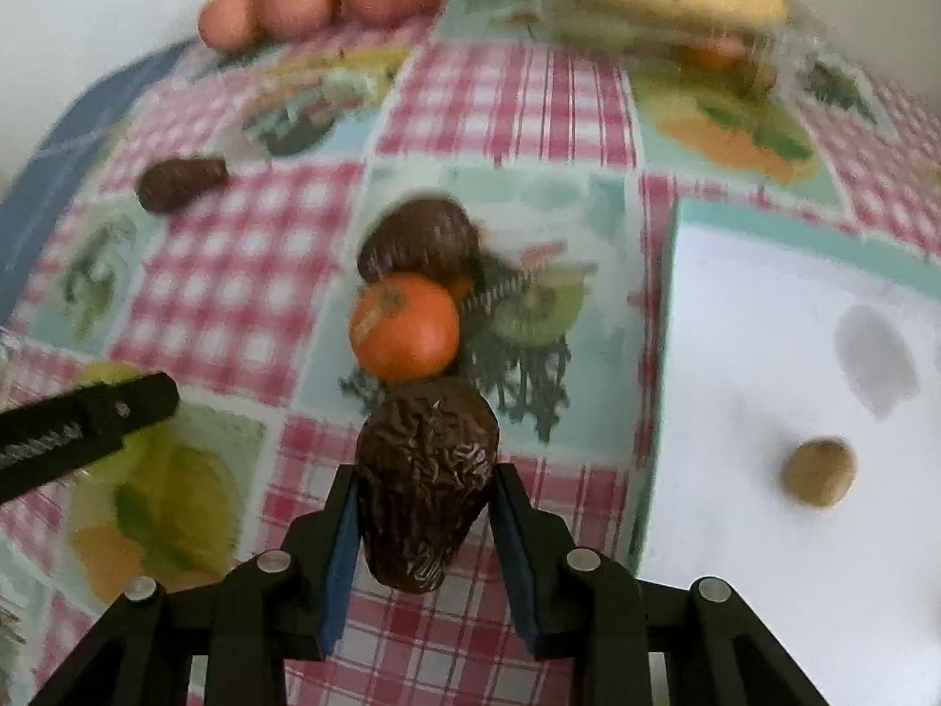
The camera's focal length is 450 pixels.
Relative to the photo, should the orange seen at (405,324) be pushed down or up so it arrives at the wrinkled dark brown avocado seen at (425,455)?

down

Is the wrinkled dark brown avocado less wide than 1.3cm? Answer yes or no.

no

